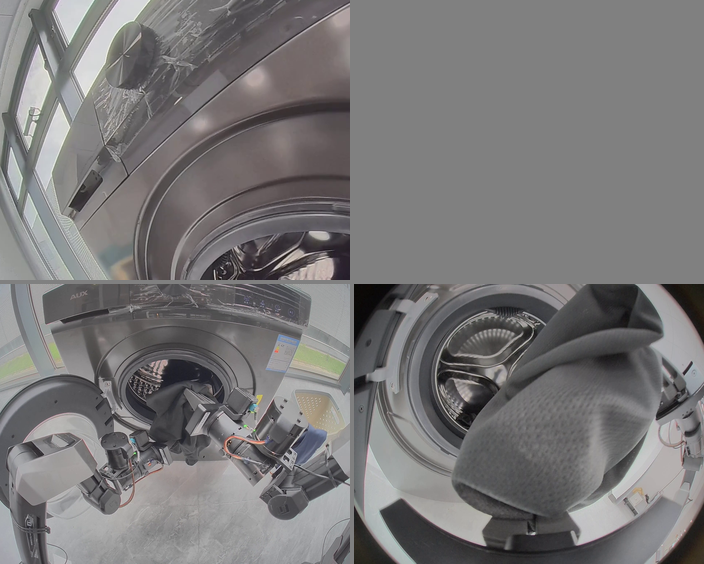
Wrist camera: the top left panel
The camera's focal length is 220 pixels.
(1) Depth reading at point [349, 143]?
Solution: Roughly 11.0 cm
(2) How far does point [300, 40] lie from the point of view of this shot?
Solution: Roughly 11.7 cm
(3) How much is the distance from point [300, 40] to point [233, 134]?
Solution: Roughly 7.8 cm
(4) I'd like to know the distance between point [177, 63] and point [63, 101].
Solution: Roughly 161.8 cm
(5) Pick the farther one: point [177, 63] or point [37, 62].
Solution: Point [37, 62]
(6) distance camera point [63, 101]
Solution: Roughly 154.8 cm
